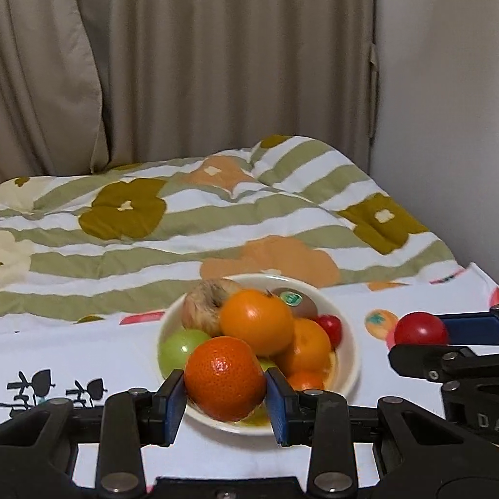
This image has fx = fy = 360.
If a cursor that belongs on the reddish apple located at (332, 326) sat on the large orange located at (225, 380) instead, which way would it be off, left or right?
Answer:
Left.
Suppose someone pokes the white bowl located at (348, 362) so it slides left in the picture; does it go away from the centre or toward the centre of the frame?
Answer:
Toward the centre.
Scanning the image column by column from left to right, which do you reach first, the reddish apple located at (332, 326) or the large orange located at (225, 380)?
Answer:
The large orange.
